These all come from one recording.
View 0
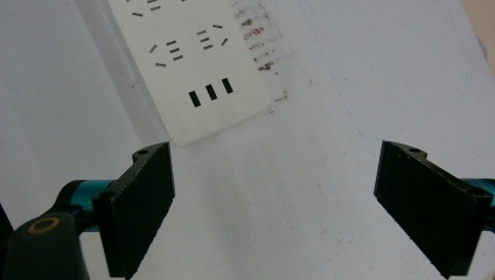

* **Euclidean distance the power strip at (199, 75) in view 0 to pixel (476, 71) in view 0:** 32.3 cm
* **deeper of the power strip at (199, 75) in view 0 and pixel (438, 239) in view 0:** The power strip at (199, 75) in view 0
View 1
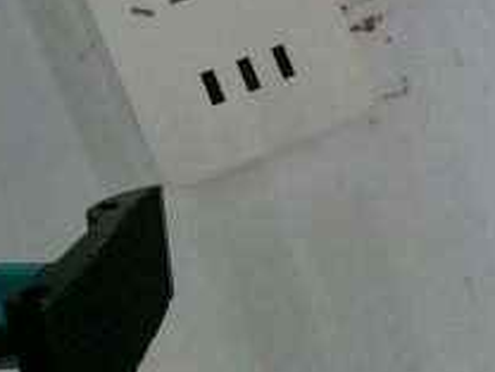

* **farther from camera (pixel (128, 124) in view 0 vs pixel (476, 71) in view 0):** Pixel (476, 71) in view 0
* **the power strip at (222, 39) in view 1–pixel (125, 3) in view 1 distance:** 3.5 cm
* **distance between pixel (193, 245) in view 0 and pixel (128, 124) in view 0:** 11.5 cm
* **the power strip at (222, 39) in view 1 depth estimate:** 19.0 cm
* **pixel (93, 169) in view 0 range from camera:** 20.1 cm
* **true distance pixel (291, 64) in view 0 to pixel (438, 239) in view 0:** 20.1 cm
